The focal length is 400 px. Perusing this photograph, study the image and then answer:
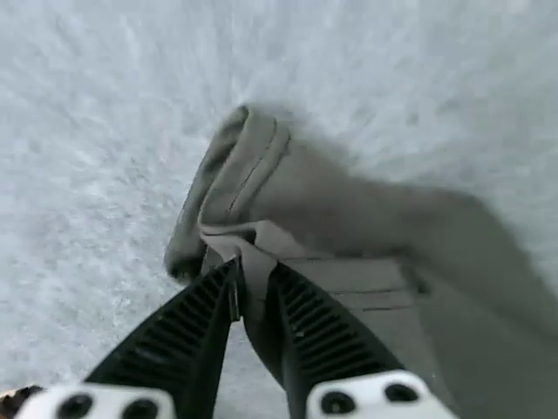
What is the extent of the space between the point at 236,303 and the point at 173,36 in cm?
10.3

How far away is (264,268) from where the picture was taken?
129mm

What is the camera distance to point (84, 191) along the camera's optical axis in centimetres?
17.9

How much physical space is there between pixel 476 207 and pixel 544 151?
3.6 cm

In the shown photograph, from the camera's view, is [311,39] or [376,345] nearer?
[376,345]

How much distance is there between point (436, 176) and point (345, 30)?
0.243 ft

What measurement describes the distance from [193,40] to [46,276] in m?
0.136

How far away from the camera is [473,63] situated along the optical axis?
15.7 centimetres

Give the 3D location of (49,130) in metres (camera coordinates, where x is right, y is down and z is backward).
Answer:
(-0.092, -0.031, -0.167)

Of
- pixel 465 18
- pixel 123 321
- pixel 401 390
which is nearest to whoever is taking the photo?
pixel 401 390

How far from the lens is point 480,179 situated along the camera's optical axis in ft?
0.581

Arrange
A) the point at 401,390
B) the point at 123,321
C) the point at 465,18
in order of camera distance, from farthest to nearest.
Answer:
the point at 123,321
the point at 465,18
the point at 401,390

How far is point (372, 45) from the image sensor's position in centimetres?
15.4

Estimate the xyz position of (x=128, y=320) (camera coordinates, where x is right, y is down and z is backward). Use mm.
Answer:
(-74, 61, -211)

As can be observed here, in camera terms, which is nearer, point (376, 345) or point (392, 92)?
point (376, 345)

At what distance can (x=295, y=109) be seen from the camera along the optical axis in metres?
0.163

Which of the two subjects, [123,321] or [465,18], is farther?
[123,321]

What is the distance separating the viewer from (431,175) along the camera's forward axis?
0.176 metres

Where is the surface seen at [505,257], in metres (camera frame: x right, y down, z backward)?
(0.109, 0.024, -0.183)

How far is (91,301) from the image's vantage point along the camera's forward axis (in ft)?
0.675

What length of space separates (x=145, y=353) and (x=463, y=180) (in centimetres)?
15.1

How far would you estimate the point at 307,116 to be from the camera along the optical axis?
16.5 centimetres
